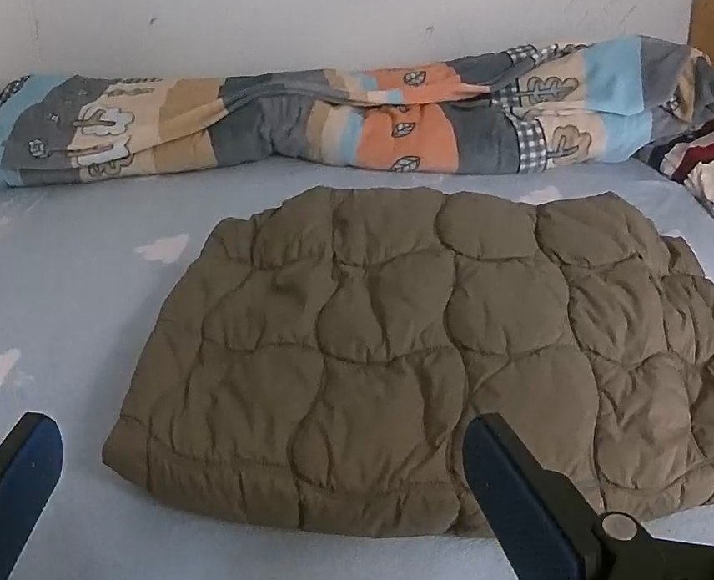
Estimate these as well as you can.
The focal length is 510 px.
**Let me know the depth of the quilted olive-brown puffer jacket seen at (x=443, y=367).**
~13.1 inches.

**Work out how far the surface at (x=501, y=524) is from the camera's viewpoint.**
~3.6 inches.

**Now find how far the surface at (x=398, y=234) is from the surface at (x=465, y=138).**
~19.9 inches.

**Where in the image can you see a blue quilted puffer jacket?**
I don't see a blue quilted puffer jacket.

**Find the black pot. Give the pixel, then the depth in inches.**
I can't spot any black pot.

